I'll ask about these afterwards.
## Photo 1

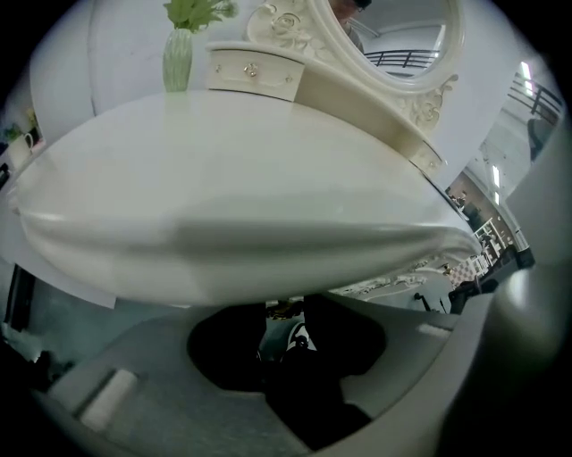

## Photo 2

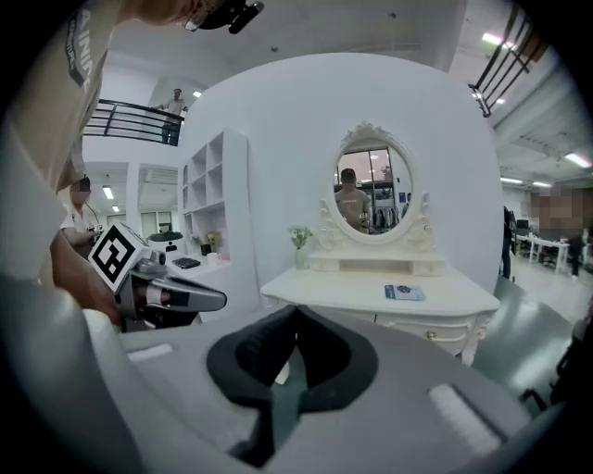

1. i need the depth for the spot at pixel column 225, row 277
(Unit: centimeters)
100.8
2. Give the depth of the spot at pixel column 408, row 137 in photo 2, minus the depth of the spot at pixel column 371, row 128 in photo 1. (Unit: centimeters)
27.5
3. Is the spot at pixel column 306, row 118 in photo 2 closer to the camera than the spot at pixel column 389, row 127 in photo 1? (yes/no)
no
